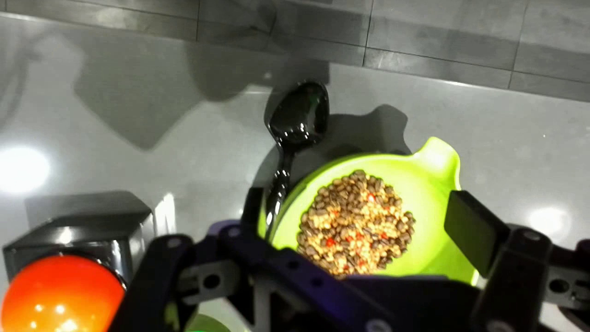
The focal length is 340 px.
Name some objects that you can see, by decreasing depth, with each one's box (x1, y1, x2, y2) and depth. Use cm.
- green bowl: [271, 137, 478, 285]; 32.1 cm
- black spoon: [265, 81, 329, 241]; 32.1 cm
- orange ball: [1, 255, 124, 332]; 24.8 cm

